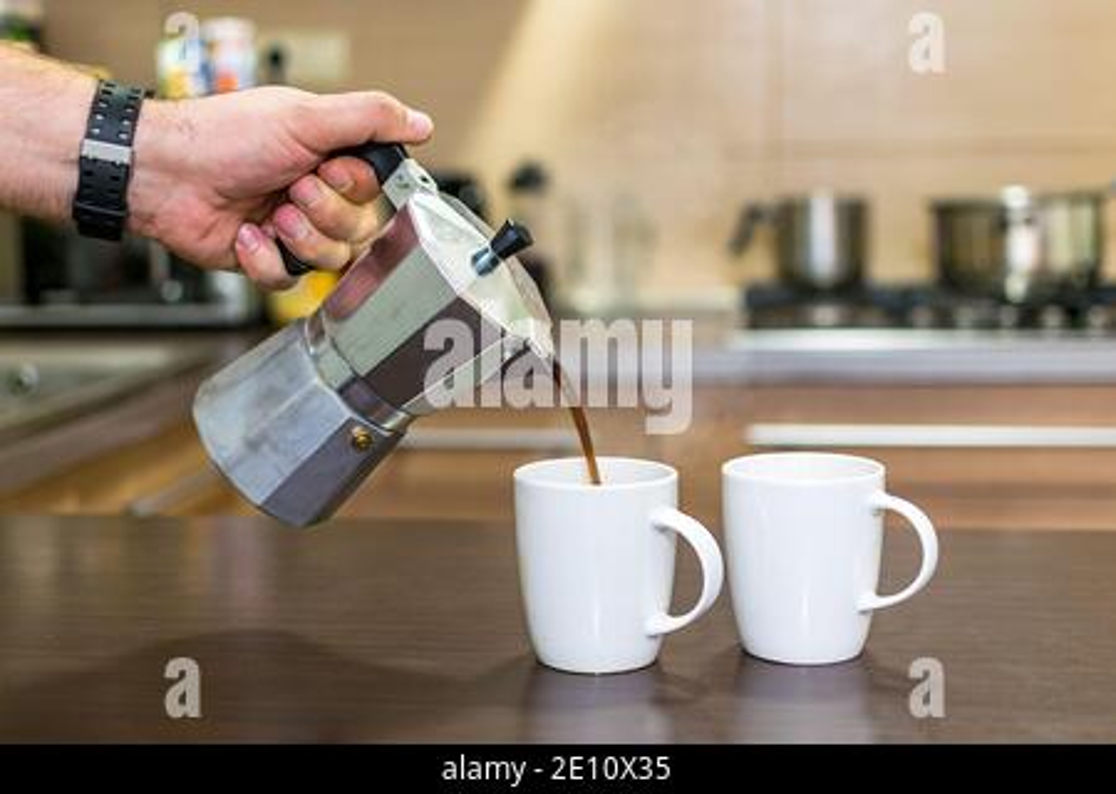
The camera is separated from the kettle by 1.12 metres.
The range from the camera to the second white mug located at <812, 552> is 1.07 metres.
Looking through the camera, the white ceramic mug located at <603, 562> is about 1.06 metres away.
The metal pot on stove located at <1020, 244> is at a depth of 2.46 metres.
